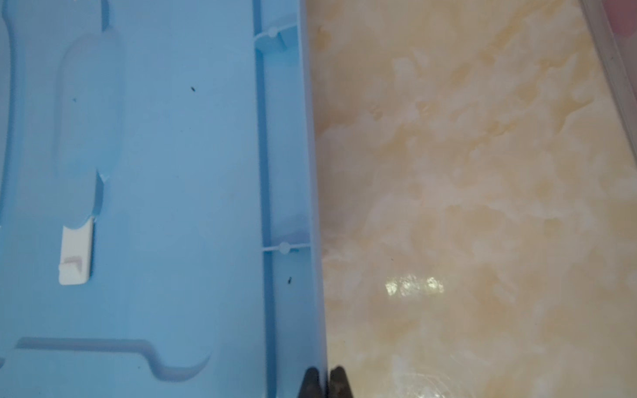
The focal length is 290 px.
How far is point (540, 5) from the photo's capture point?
0.608 feet

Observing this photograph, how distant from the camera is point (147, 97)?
5.40 inches

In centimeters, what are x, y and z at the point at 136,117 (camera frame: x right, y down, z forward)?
(-8.4, -3.5, 13.8)

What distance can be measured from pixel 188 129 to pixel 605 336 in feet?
0.827

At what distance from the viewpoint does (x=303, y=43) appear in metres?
0.103

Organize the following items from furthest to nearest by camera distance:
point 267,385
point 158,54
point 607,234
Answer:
point 607,234
point 158,54
point 267,385

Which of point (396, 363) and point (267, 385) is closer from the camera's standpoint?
point (267, 385)

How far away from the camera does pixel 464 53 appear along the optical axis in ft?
0.615

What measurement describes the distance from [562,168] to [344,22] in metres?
0.159

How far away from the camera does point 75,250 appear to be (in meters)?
0.133

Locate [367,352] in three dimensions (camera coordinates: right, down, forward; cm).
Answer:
(3.1, 9.1, 18.0)

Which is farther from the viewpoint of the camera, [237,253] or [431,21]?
[431,21]

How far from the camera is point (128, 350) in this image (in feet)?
0.383

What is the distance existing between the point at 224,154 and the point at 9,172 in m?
0.134

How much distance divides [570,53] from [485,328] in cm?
16.5

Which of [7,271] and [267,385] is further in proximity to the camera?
[7,271]

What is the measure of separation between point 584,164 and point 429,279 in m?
0.113

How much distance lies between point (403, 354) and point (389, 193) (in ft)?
0.310

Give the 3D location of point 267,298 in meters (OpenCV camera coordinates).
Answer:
(-0.018, 0.034, 0.104)

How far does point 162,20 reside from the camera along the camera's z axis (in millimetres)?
141

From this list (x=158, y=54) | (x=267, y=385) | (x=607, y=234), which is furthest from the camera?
(x=607, y=234)

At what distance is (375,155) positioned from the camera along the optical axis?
7.40 inches

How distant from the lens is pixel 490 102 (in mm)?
184
